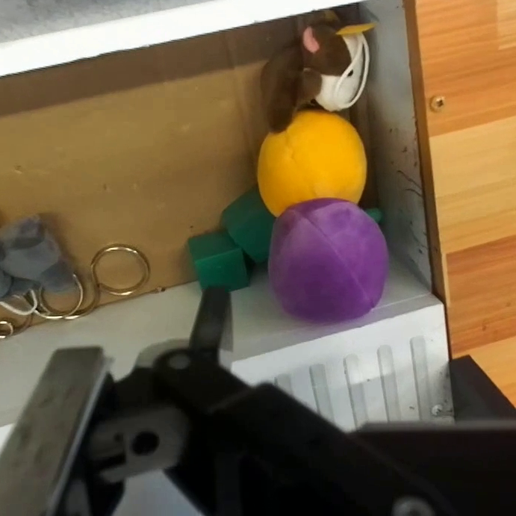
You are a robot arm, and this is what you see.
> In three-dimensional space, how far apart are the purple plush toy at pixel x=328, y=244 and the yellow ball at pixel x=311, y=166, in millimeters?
51
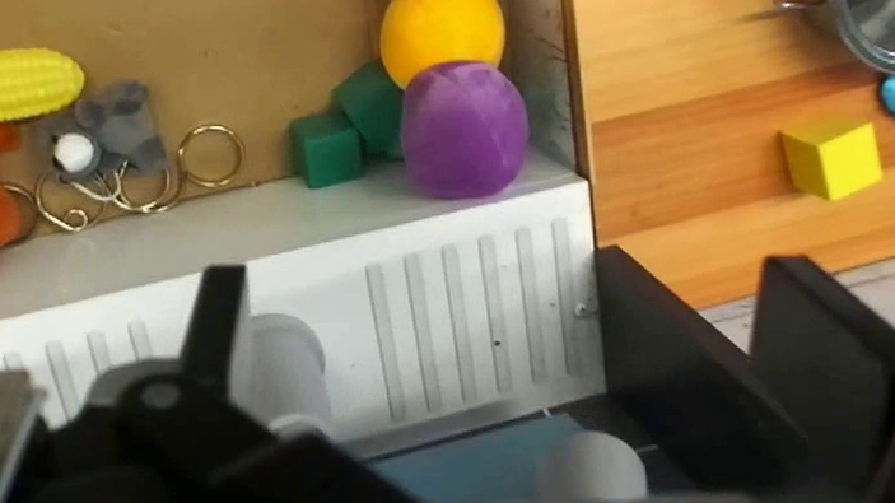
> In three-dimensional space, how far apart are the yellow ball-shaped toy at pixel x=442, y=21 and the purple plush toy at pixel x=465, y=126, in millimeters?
63
